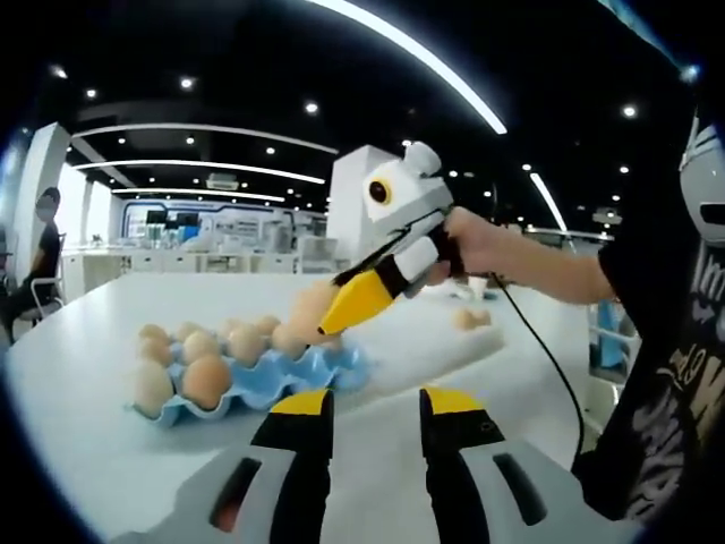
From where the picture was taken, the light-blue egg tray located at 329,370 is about two hundred sixteen millimetres away.
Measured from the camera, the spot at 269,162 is four thousand four hundred seventy-four millimetres away.
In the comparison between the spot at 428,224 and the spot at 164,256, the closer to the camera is the spot at 428,224.
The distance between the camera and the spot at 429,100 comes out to two thousand four hundred sixty-seven millimetres.
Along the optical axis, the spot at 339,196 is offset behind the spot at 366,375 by three thousand seven hundred fifty millimetres.
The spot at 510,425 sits one hundred sixty-five millimetres from the camera.
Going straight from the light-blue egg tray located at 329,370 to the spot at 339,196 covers four thousand sixty-nine millimetres.
